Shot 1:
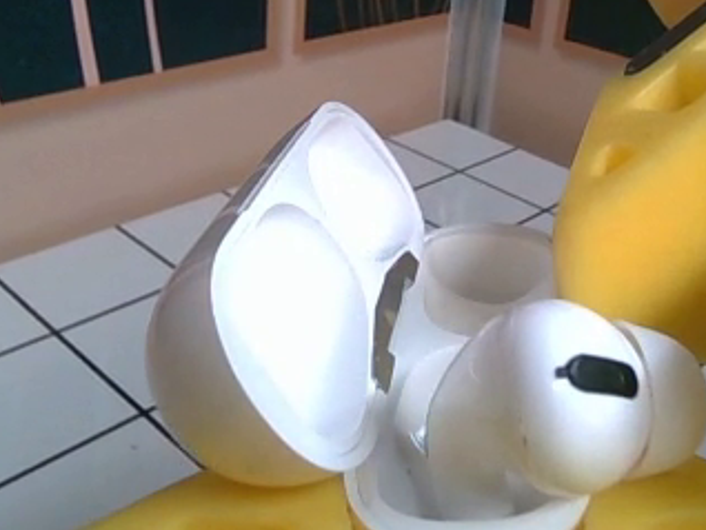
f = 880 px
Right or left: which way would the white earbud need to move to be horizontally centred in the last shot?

Left

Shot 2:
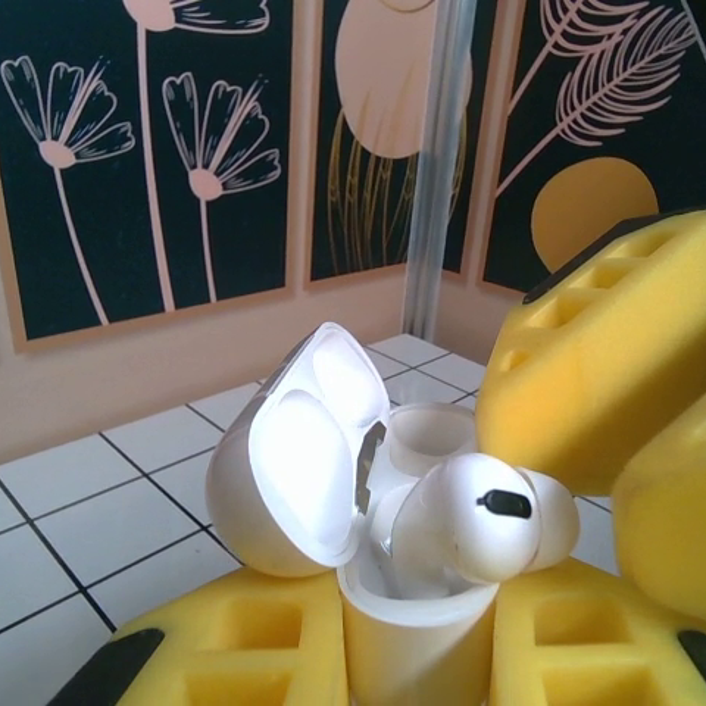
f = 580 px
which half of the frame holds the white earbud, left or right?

Right

